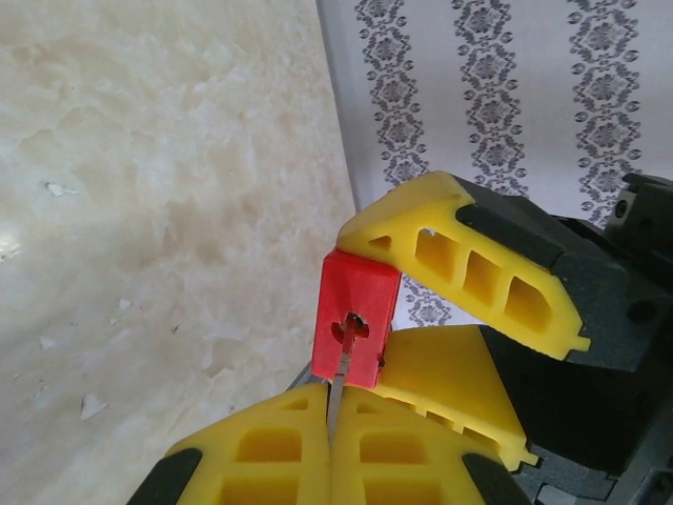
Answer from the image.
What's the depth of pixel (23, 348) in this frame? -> 191 millimetres
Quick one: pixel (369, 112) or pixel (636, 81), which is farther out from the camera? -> pixel (369, 112)
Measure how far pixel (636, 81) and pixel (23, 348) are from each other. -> 660 millimetres
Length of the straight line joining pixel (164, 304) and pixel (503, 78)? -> 522 millimetres
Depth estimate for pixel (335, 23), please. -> 611 millimetres
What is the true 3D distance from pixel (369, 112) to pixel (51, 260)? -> 520 millimetres
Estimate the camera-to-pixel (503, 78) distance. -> 555 millimetres
